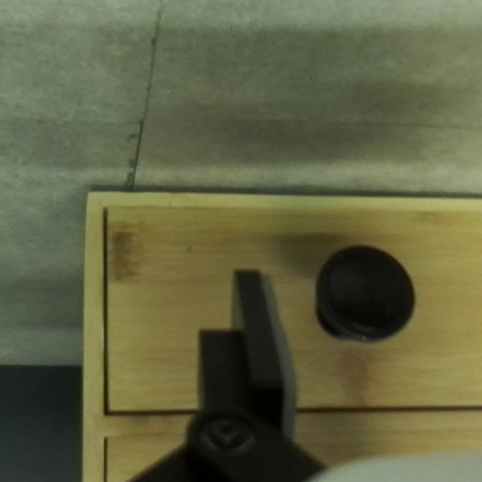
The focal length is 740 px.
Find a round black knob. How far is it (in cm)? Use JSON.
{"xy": [364, 283], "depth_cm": 22.5}
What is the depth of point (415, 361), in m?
0.241
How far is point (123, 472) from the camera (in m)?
0.219
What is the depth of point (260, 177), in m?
0.253
